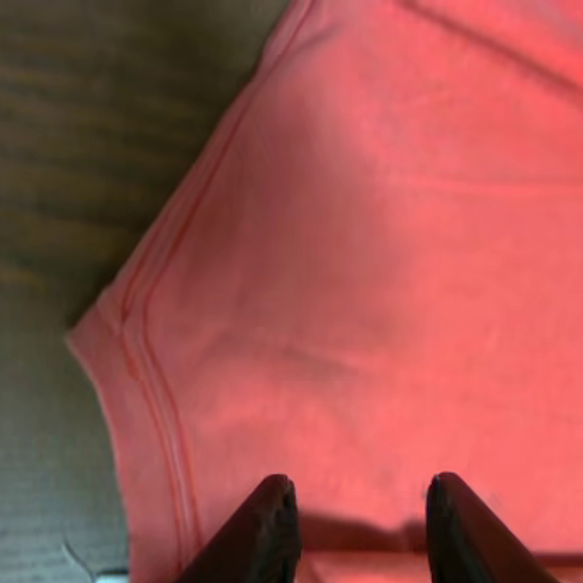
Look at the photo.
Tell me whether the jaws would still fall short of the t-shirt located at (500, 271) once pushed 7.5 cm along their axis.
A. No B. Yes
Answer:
B
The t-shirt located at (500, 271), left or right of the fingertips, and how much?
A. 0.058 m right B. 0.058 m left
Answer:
A
